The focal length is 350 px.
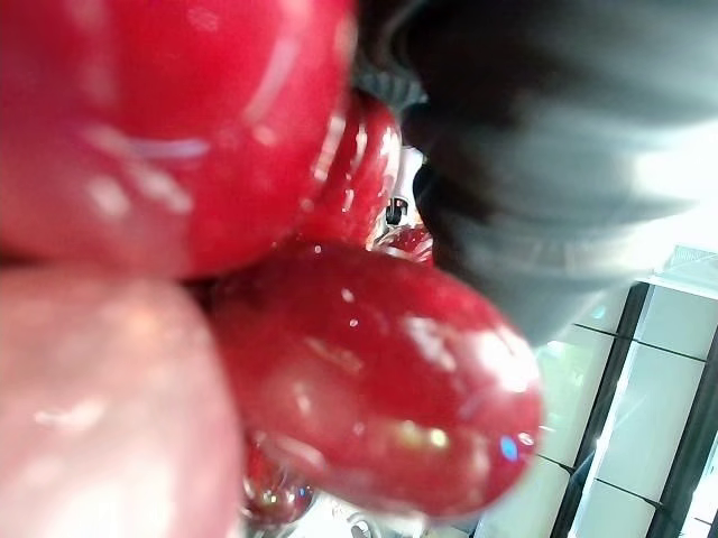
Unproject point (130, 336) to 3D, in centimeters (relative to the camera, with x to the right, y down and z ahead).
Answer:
(-4.5, 0.9, 6.8)

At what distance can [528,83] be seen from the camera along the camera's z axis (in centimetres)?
5.5

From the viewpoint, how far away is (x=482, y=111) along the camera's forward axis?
0.061m

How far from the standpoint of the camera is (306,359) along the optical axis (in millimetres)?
76

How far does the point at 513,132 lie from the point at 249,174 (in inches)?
1.90

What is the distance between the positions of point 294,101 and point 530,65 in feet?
0.130

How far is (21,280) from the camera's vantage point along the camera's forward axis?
61 millimetres

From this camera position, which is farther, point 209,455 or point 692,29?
point 209,455

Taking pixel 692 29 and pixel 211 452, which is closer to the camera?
pixel 692 29

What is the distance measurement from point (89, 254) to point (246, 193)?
30 millimetres

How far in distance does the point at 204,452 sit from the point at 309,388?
26 millimetres

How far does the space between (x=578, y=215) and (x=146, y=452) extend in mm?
92

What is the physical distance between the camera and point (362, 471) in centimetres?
7.9

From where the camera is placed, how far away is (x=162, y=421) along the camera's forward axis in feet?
0.228

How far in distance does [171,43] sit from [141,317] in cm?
4.8

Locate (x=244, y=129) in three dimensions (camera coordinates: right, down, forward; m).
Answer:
(-0.021, -0.028, 0.062)

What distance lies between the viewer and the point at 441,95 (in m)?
0.064

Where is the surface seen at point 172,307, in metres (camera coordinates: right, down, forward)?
(-0.040, 0.004, 0.073)

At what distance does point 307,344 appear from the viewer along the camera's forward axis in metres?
0.076

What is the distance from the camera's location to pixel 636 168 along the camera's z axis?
0.060 m
